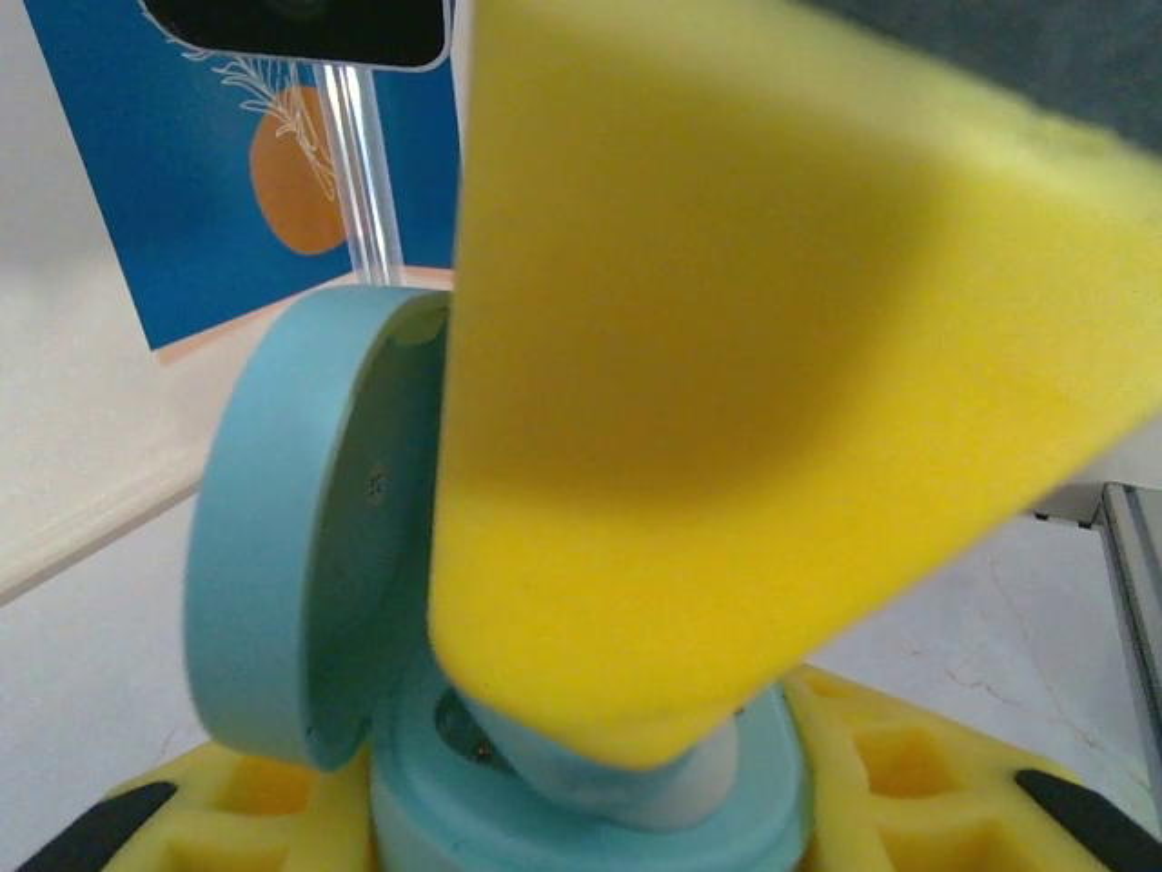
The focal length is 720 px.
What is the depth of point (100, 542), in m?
0.585
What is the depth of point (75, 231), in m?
0.535
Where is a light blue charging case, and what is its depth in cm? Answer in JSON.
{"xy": [336, 449], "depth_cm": 4.5}
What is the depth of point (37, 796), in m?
0.373
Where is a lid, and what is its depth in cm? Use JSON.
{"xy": [313, 522], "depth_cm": 4.3}
